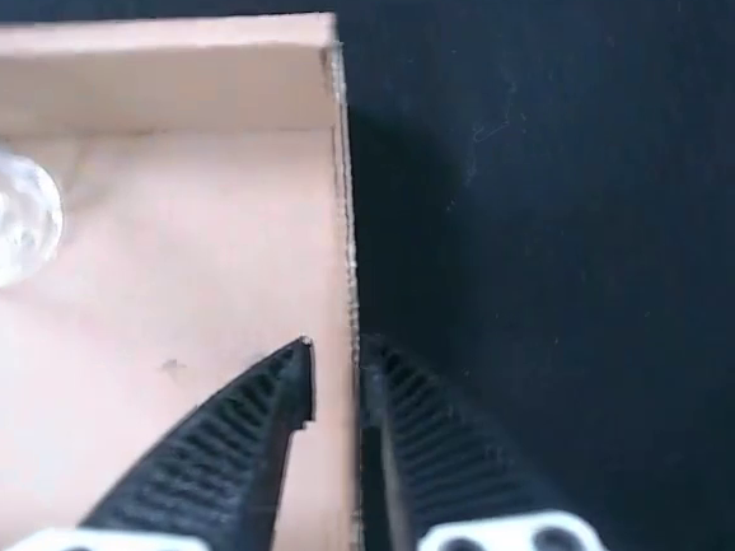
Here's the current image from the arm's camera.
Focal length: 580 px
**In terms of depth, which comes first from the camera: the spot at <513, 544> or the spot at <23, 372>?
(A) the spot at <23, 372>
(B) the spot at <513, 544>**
B

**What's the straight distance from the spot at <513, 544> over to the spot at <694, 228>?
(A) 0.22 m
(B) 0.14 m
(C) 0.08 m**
B

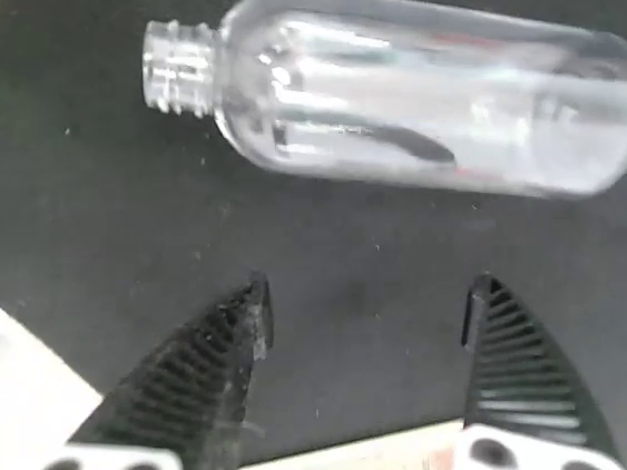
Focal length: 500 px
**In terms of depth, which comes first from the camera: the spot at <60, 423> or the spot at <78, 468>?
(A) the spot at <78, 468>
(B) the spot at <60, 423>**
A

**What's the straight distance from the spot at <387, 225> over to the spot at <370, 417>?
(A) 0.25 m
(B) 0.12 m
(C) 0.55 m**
B

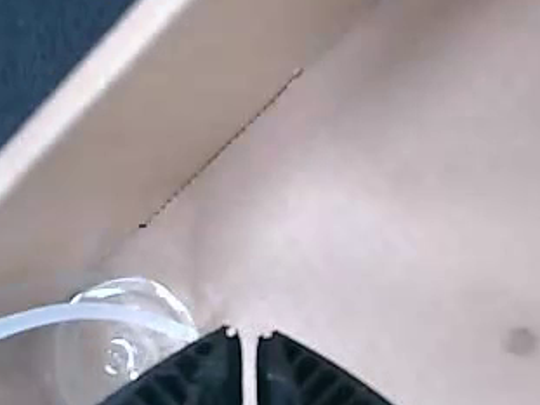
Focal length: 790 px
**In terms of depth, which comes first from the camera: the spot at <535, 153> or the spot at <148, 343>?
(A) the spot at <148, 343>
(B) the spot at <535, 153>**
B

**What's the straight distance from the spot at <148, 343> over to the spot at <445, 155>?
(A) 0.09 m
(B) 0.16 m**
A

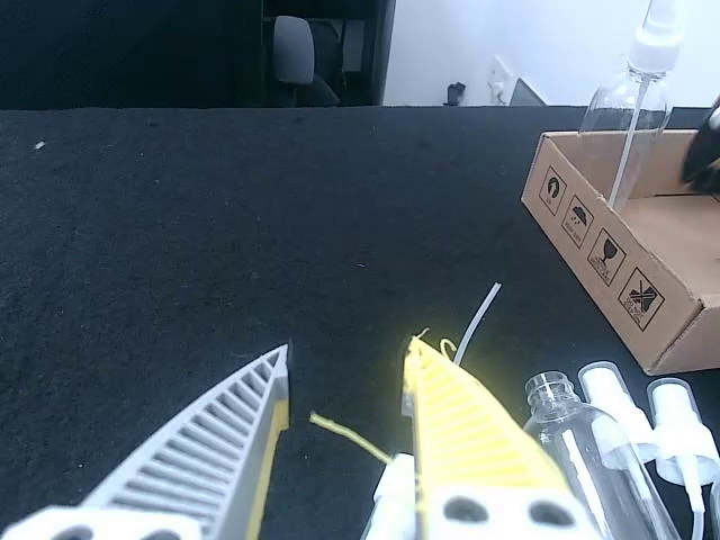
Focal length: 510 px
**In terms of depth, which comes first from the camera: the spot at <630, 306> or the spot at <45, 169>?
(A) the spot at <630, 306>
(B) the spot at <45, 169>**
A

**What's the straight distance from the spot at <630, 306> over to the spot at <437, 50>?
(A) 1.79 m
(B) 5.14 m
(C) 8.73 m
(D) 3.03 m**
A

